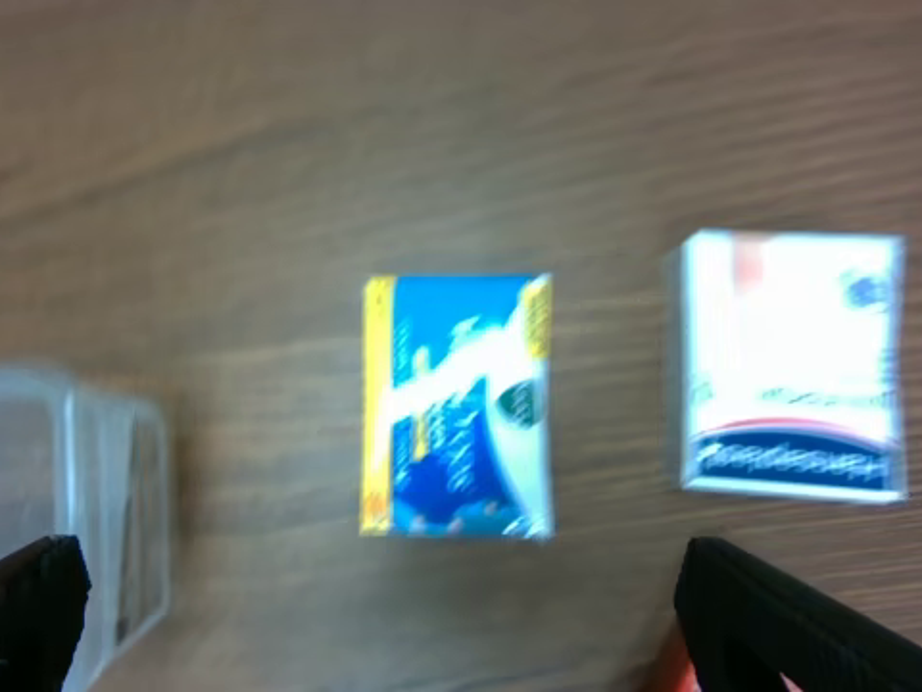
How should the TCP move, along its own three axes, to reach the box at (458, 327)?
right: 3.7 centimetres, down: 3.8 centimetres and forward: 18.4 centimetres

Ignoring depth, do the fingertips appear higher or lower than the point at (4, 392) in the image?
lower

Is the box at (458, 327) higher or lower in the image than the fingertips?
higher

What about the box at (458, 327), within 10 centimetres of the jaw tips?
no

